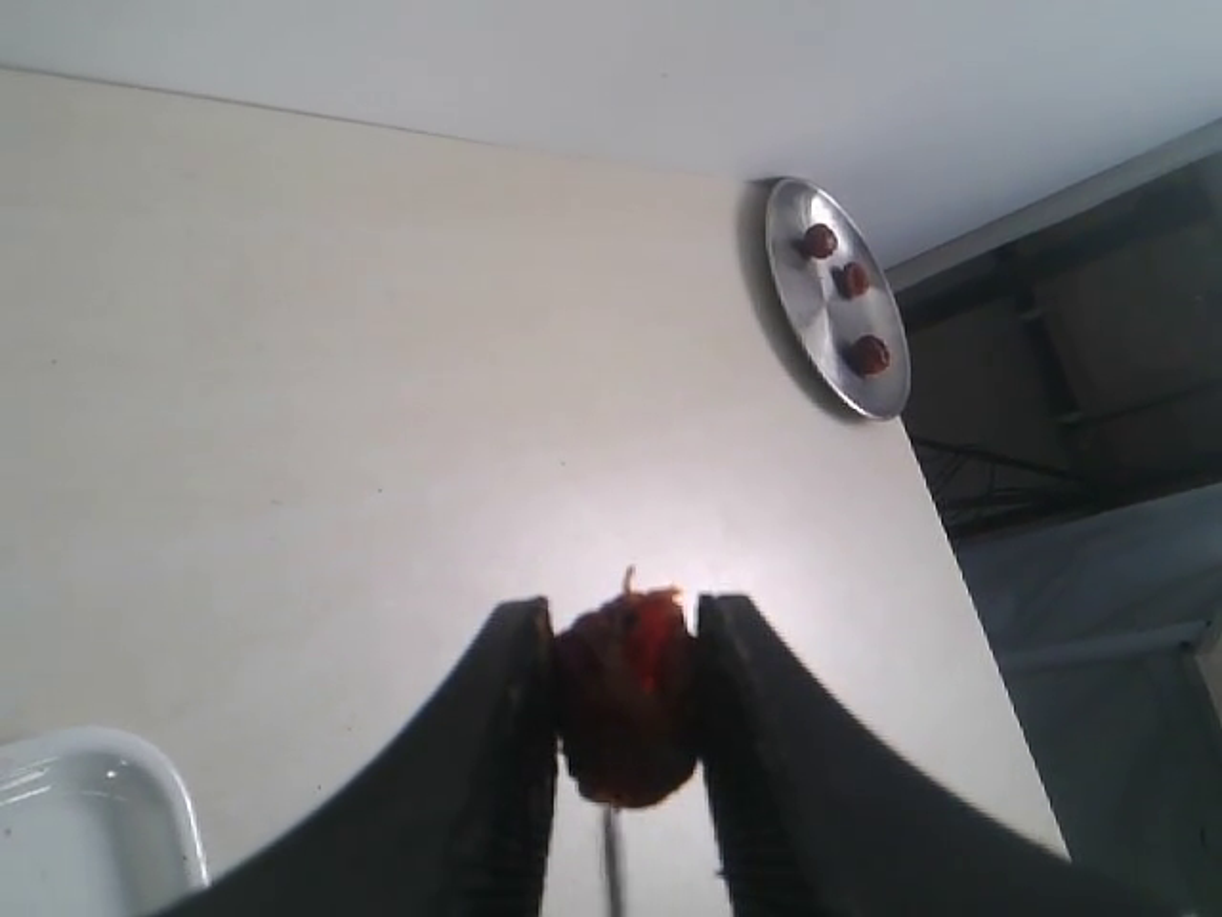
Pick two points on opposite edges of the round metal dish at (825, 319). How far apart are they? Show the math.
Physical size ≈ 20.3 cm
Edges: (778, 182), (895, 416)
Apparent size = sqrt((895 - 778)^2 + (416 - 182)^2) = 262 px
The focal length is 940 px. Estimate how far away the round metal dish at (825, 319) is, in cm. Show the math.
Distance = focal length * physical size / apparent size = 940 * 20.3 / 262 = 72.8 cm
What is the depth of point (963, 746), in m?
0.665
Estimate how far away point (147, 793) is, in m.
0.265
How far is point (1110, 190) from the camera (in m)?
1.204
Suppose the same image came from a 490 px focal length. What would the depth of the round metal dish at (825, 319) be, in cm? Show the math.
Distance = focal length * physical size / apparent size = 490 * 20.3 / 262 = 38.0 cm
